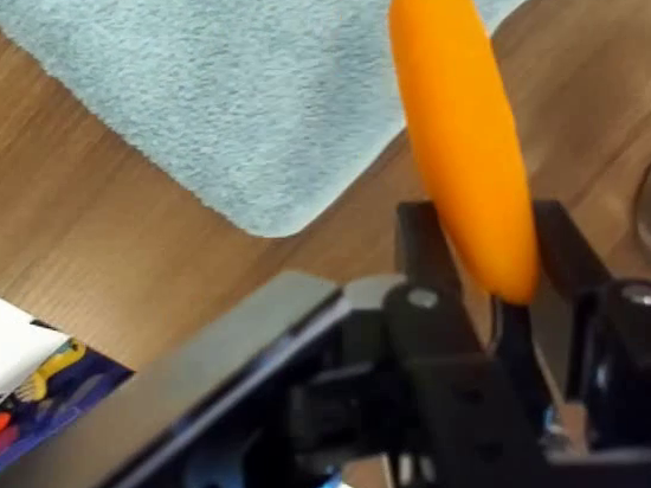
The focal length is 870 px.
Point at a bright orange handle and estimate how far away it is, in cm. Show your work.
Location: (461, 122)
Endpoints: (409, 140), (513, 116)
Size in the image = sqrt((513 - 409)^2 + (140 - 116)^2) = 107 px
Physical size ≈ 1.9 cm
Distance from the camera = focal length * physical size / size in the image = 870 * 1.9 / 107 = 15.4 cm
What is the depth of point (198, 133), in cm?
29.3
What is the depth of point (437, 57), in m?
0.16
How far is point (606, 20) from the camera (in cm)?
33.9
